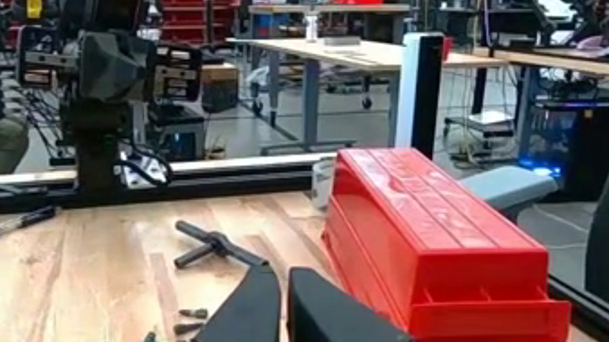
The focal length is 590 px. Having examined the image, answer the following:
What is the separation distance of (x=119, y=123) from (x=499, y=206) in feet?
1.880

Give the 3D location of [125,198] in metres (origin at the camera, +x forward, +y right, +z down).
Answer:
(0.706, -0.224, 0.035)

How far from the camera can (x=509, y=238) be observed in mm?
378

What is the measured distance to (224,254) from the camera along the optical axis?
0.569 metres

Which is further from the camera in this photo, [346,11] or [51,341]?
[346,11]

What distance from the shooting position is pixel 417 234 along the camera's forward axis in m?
0.380

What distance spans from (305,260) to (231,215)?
0.471 feet

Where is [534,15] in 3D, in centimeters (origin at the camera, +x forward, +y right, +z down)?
(343.5, 123.8, -84.7)

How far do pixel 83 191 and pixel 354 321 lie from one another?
66.2 centimetres

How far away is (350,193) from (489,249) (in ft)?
0.612

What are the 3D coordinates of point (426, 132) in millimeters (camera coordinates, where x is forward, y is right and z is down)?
(2505, 488, -155)

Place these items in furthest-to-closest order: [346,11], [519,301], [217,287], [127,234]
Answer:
[346,11]
[127,234]
[217,287]
[519,301]

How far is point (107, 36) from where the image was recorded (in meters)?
0.550

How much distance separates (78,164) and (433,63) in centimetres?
196.3

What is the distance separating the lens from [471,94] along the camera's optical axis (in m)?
4.520

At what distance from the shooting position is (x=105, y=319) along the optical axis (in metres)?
0.449

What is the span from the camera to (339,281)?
0.533m

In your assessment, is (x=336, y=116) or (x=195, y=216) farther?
(x=336, y=116)

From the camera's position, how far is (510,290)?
1.183ft

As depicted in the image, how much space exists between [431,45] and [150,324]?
215.0cm

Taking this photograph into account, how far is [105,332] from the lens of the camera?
431 millimetres

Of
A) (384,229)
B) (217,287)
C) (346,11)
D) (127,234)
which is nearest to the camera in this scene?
(384,229)
